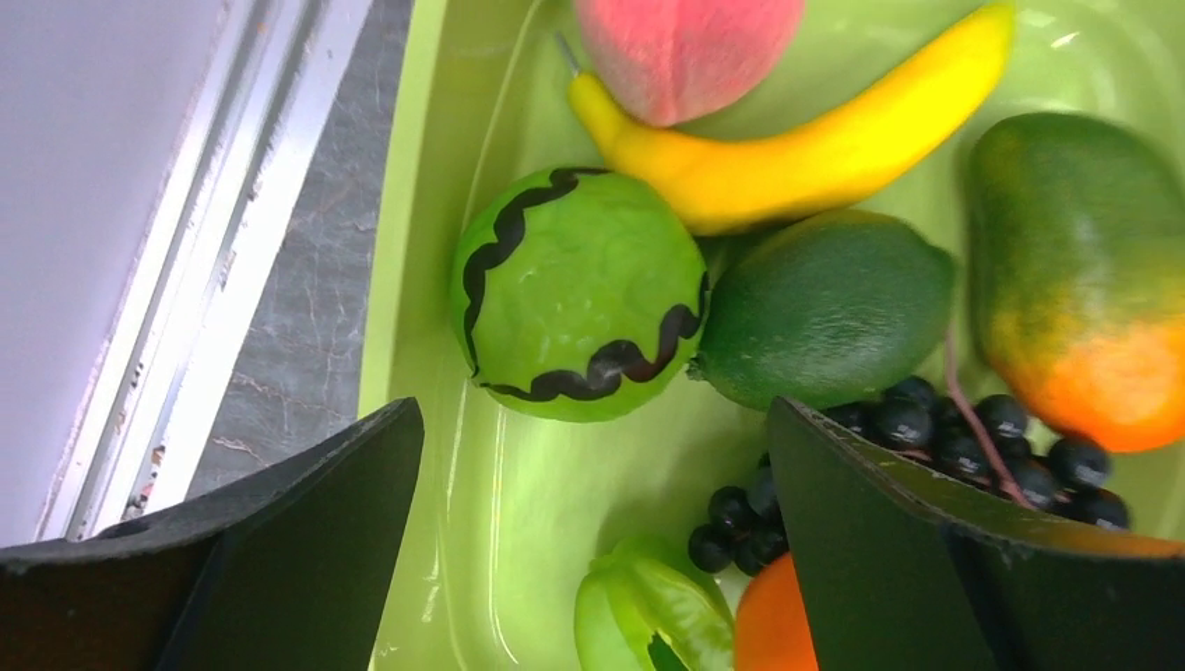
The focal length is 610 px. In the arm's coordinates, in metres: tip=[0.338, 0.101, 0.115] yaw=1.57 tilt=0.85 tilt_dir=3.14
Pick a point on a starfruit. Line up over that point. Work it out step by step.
Starfruit: pixel (657, 615)
Spot straight below the gripper: (594, 402)
Error right in the image: about 0.021 m
Error up in the image: about -0.077 m
Image right, in the arm's axes = (cos(yaw), sin(yaw)) = (cos(1.57), sin(1.57)) = (0.001, 1.000)
Image up, in the arm's axes = (-sin(yaw), cos(yaw)) = (-1.000, 0.001)
Move = error right * image right + error up * image up = 0.021 * (0.001, 1.000) + (-0.077) * (-1.000, 0.001) = (0.077, 0.021) m
New position = tip + move = (0.338, 0.101) + (0.077, 0.021) = (0.415, 0.122) m
Distance to move = sqrt(0.077^2 + 0.021^2) = 0.080 m
Lined up already (within 0.02 m)? 0.080 >= 0.02, so no
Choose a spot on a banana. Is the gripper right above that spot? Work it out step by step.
Banana: pixel (811, 133)
Spot straight below the gripper: (594, 402)
Error right in the image: about 0.072 m
Error up in the image: about 0.085 m
Image right, in the arm's axes = (cos(yaw), sin(yaw)) = (cos(1.57), sin(1.57)) = (0.001, 1.000)
Image up, in the arm's axes = (-sin(yaw), cos(yaw)) = (-1.000, 0.001)
Move = error right * image right + error up * image up = 0.072 * (0.001, 1.000) + 0.085 * (-1.000, 0.001) = (-0.085, 0.072) m
New position = tip + move = (0.338, 0.101) + (-0.085, 0.072) = (0.253, 0.173) m
Distance to move = sqrt((-0.085)^2 + 0.072^2) = 0.111 m
Lined up (within 0.02 m)? 0.111 >= 0.02, so no
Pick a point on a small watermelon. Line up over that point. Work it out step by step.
Small watermelon: pixel (579, 294)
Spot straight below the gripper: (594, 402)
Error right in the image: about -0.004 m
Error up in the image: about 0.030 m
Image right, in the arm's axes = (cos(yaw), sin(yaw)) = (cos(1.57), sin(1.57)) = (0.001, 1.000)
Image up, in the arm's axes = (-sin(yaw), cos(yaw)) = (-1.000, 0.001)
Move = error right * image right + error up * image up = -0.004 * (0.001, 1.000) + 0.030 * (-1.000, 0.001) = (-0.030, -0.004) m
New position = tip + move = (0.338, 0.101) + (-0.030, -0.004) = (0.308, 0.097) m
Distance to move = sqrt((-0.030)^2 + (-0.004)^2) = 0.030 m
Lined up already (within 0.02 m)? 0.030 >= 0.02, so no
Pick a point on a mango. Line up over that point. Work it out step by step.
Mango: pixel (1085, 266)
Spot straight below the gripper: (594, 402)
Error right in the image: about 0.155 m
Error up in the image: about 0.040 m
Image right, in the arm's axes = (cos(yaw), sin(yaw)) = (cos(1.57), sin(1.57)) = (0.001, 1.000)
Image up, in the arm's axes = (-sin(yaw), cos(yaw)) = (-1.000, 0.001)
Move = error right * image right + error up * image up = 0.155 * (0.001, 1.000) + 0.040 * (-1.000, 0.001) = (-0.040, 0.155) m
New position = tip + move = (0.338, 0.101) + (-0.040, 0.155) = (0.298, 0.256) m
Distance to move = sqrt((-0.040)^2 + 0.155^2) = 0.160 m
Lined up already (within 0.02 m)? 0.160 >= 0.02, so no
